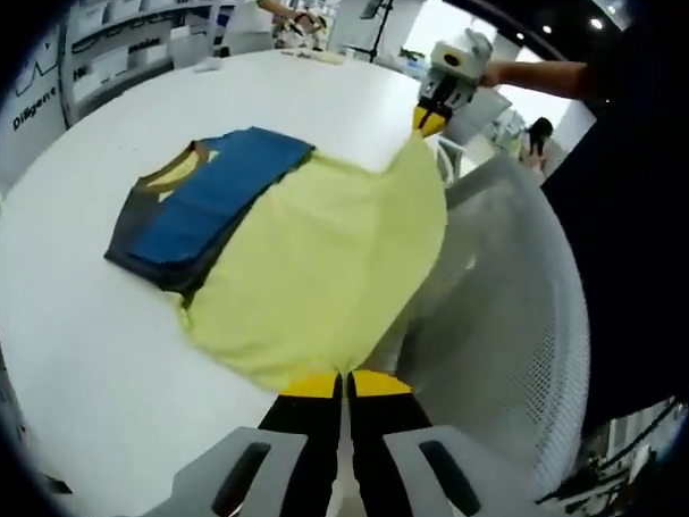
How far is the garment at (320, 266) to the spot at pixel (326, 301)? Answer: 42 millimetres.
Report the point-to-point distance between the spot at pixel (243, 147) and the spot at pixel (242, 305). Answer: 272 millimetres.
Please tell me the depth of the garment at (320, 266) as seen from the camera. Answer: 260 millimetres.
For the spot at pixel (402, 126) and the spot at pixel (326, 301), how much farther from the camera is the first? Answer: 358 millimetres.
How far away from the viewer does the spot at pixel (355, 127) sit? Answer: 502 millimetres.
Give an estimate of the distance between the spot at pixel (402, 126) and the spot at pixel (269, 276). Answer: 582 millimetres.
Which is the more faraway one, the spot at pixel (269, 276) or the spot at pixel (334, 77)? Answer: The spot at pixel (334, 77).
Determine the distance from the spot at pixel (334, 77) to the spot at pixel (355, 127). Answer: 549 millimetres.
